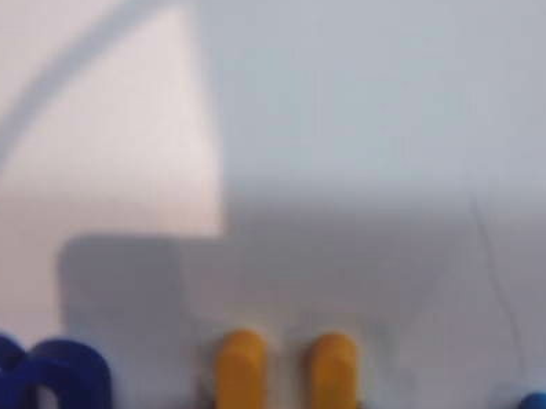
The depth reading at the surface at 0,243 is 10.4 centimeters.
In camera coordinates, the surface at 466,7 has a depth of 8.1 centimeters.
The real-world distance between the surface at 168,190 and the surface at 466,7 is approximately 5.1 centimeters.
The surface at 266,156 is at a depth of 9.3 centimeters.
